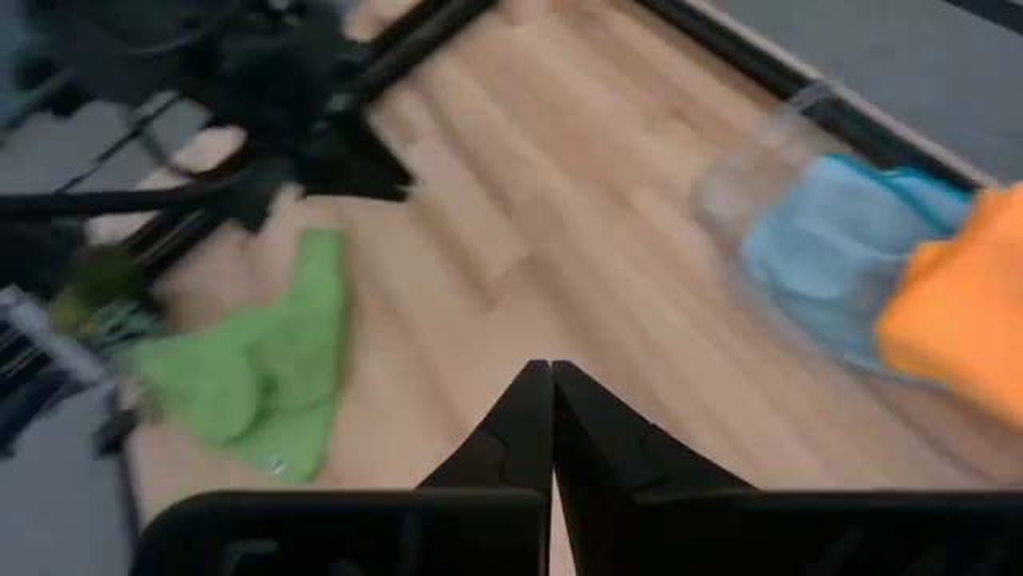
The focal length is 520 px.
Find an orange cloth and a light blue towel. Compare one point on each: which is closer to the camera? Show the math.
Orange cloth: pixel (950, 320), depth ≈ 29.7 cm
Light blue towel: pixel (828, 242), depth ≈ 36.4 cm
Comparison: 29.7 < 36.4
Closer: orange cloth
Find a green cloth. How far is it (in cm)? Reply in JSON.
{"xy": [240, 376], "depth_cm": 48.6}
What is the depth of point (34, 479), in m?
0.586
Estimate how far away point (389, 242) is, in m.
0.544
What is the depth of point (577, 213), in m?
0.482
